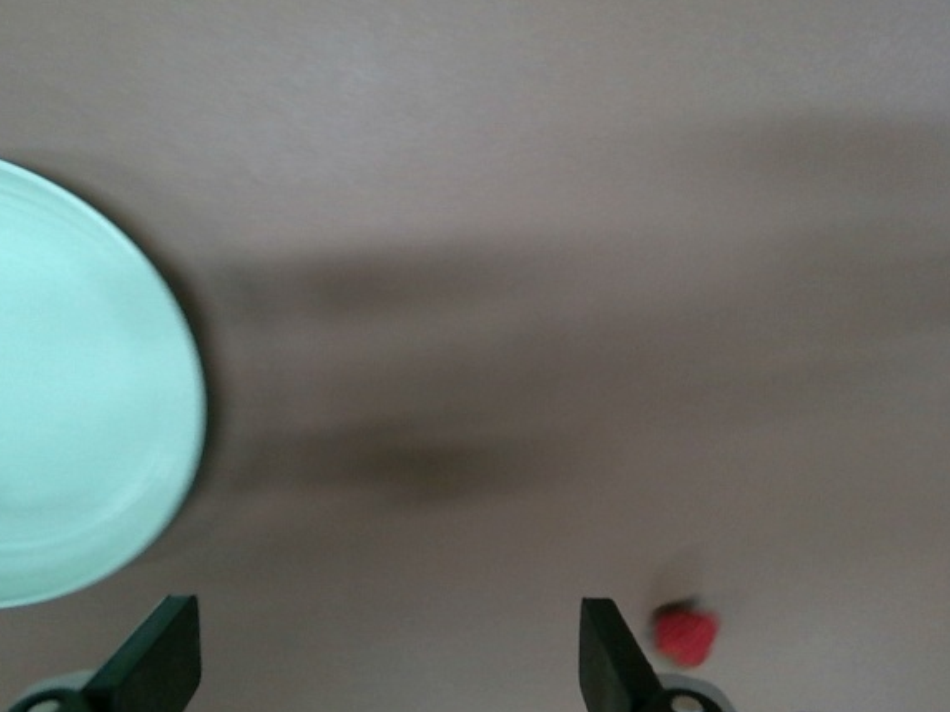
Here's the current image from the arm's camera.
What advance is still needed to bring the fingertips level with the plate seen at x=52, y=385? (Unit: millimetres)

~123mm

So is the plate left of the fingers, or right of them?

Left

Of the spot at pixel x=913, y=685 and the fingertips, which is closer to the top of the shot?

The fingertips

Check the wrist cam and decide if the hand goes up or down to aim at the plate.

Up

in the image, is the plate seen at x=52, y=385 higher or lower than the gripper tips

Higher

